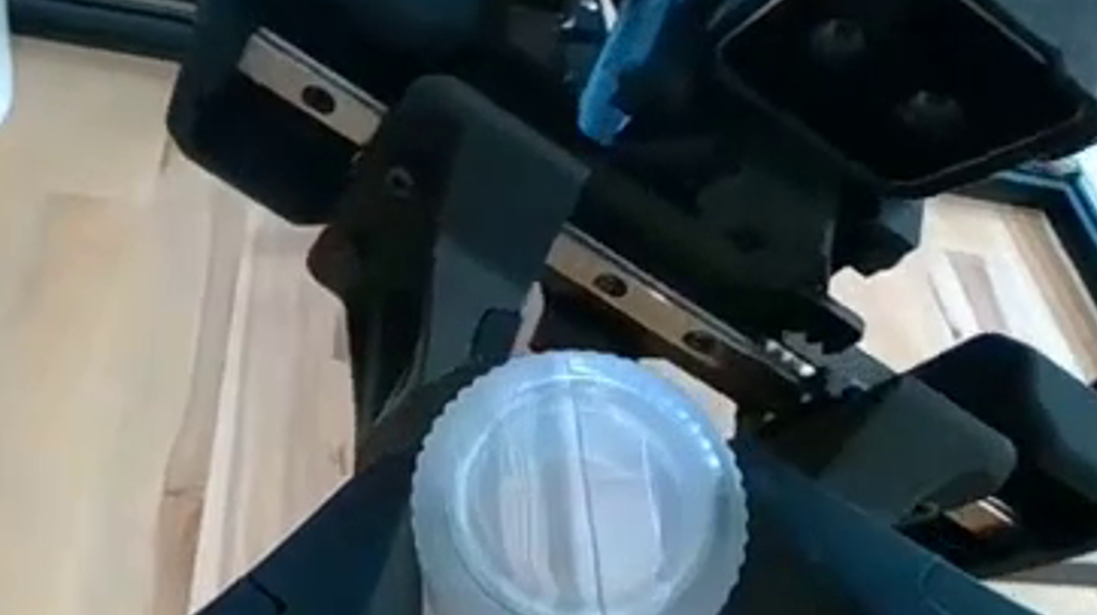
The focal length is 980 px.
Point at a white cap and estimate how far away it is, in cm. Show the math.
Pixel: (580, 486)
Edge pixels: (419, 458), (717, 614)
Span in the image = √((717 - 419)² + (614 - 458)²) = 336 px
Physical span ≈ 3.1 cm
Distance = focal length · physical span / span in the image = 980 · 3.1 / 336 = 9.0 cm
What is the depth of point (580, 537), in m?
0.090
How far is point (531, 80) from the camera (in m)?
0.164
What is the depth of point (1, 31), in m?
0.440
